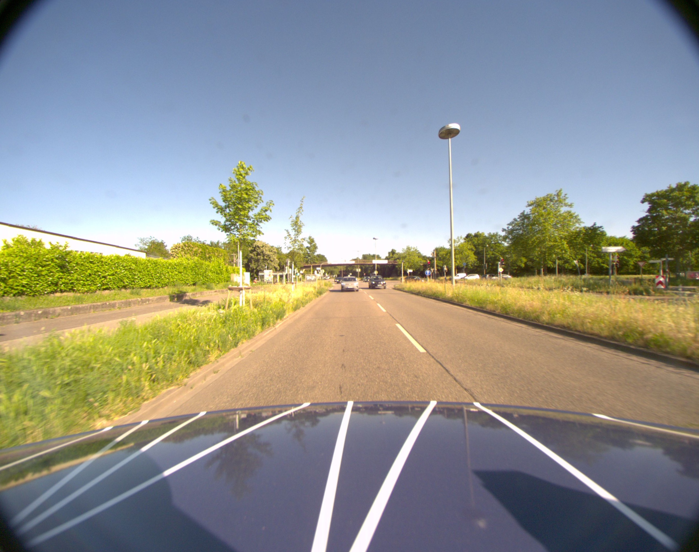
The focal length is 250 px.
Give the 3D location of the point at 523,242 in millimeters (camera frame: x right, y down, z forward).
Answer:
(26433, -5478, 37674)

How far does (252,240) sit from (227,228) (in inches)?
35.4

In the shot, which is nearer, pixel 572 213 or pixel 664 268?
pixel 664 268

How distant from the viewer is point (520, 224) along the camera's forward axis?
3889 centimetres

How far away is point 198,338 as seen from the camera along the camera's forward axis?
510cm

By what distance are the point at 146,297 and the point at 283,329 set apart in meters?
8.63

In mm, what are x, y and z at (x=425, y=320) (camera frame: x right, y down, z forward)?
(2602, 1449, 8523)

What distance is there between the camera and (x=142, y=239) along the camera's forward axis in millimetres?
48973

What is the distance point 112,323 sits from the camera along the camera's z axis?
7.79m

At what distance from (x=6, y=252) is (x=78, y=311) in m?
3.78

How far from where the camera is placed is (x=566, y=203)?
35774 mm

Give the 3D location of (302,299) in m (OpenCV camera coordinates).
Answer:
(-2.70, 1.15, 13.86)

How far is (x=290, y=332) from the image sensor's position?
25.4ft

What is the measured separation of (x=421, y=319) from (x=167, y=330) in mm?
7498

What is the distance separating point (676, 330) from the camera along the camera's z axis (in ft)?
15.2

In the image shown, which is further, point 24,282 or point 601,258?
point 601,258

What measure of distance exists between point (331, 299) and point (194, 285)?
423 inches

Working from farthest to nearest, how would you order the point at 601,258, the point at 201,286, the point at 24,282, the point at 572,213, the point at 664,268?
the point at 601,258
the point at 572,213
the point at 664,268
the point at 201,286
the point at 24,282

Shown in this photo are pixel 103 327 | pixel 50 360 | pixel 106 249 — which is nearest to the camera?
pixel 50 360

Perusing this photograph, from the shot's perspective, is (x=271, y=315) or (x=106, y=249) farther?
(x=106, y=249)

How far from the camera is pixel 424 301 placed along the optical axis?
1428 centimetres

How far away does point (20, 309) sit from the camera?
730 centimetres

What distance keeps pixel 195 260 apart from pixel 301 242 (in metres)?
8.73
